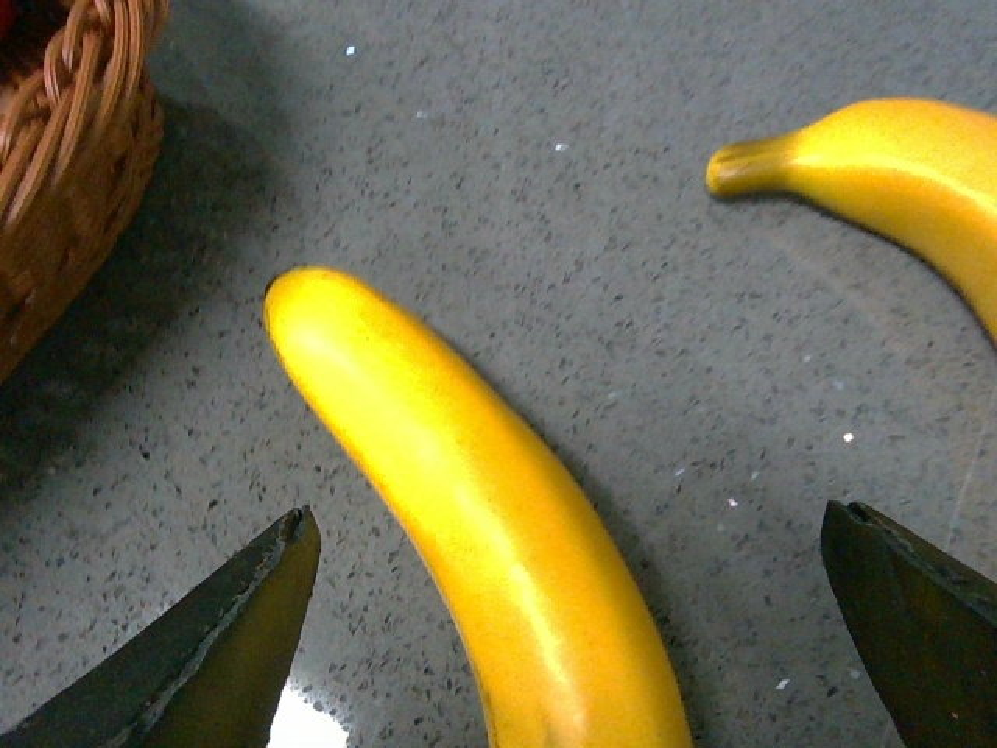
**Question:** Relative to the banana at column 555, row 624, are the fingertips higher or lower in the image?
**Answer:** higher

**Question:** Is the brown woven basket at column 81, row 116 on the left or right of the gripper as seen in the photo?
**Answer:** left

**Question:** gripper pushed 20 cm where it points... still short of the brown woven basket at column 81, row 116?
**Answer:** no

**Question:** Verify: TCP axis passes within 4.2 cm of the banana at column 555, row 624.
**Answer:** yes

